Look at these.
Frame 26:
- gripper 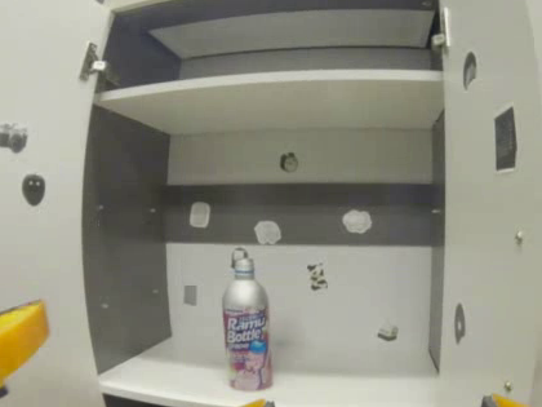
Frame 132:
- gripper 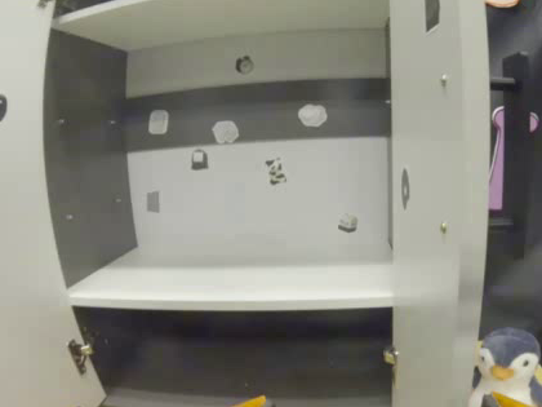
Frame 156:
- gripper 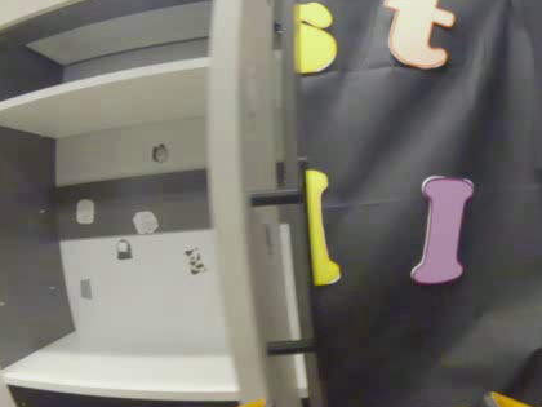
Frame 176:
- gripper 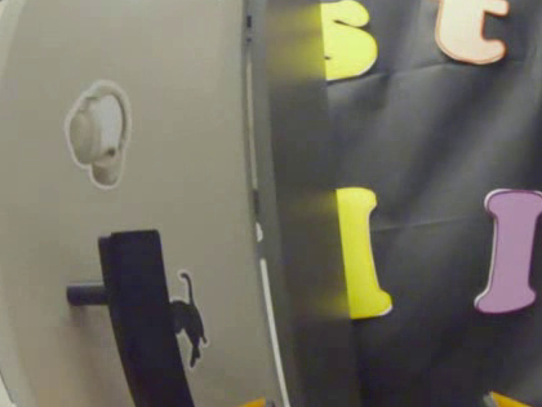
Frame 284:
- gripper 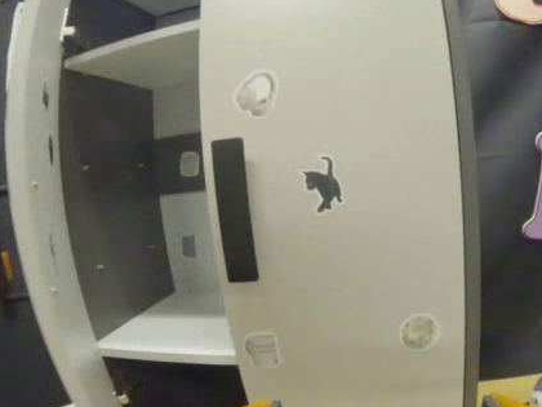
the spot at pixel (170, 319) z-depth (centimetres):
60.8
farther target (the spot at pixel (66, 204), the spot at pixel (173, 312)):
spot at pixel (173, 312)
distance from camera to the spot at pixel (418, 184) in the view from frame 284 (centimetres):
37.7
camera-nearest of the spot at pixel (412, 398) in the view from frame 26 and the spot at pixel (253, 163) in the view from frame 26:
spot at pixel (412, 398) in the view from frame 26
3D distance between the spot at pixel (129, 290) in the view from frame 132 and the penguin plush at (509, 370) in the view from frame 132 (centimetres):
57.1
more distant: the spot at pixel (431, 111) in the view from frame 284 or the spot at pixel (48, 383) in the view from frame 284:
spot at pixel (48, 383) in the view from frame 284
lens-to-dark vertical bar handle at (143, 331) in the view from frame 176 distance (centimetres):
12.7
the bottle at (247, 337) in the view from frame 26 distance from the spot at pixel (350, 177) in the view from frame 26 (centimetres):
34.4
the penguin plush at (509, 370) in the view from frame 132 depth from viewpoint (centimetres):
49.0
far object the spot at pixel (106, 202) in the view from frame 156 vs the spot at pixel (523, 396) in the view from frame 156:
spot at pixel (523, 396) in the view from frame 156
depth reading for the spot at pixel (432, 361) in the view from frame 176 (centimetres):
77.0
